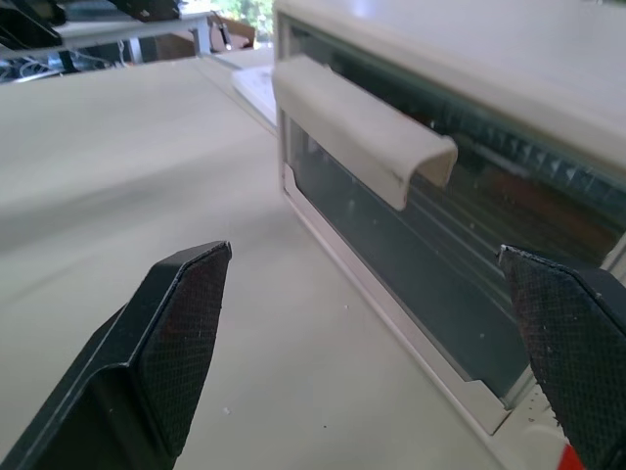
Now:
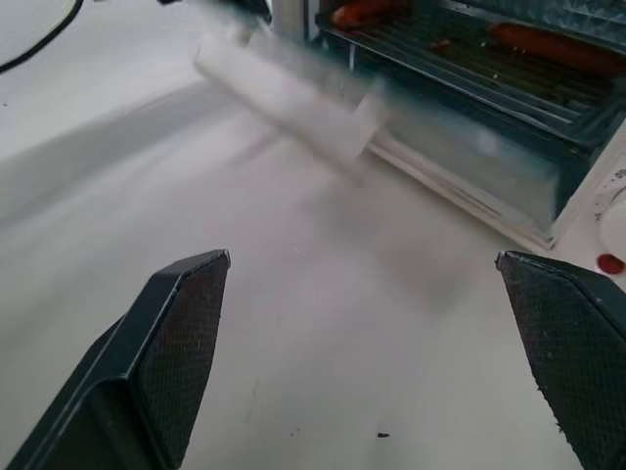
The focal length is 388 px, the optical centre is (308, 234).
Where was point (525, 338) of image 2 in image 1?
on the gripper
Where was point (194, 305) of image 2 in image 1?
on the gripper
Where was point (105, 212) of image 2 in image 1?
[50, 342]
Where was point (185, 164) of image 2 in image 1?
hidden
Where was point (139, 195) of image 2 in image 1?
[91, 324]
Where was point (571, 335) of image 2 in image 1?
on the gripper
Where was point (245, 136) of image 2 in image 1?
hidden
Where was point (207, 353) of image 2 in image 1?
on the gripper
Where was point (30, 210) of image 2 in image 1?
out of view
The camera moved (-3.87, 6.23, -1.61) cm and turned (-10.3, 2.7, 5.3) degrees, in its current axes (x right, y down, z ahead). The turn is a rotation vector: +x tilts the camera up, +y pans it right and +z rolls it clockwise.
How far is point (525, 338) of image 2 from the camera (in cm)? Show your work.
In image 1: it moves with the camera, so can't triangulate
Estimated depth ≈ 9.0 cm
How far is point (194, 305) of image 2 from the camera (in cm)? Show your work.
In image 1: it moves with the camera, so can't triangulate
Estimated depth ≈ 7.8 cm
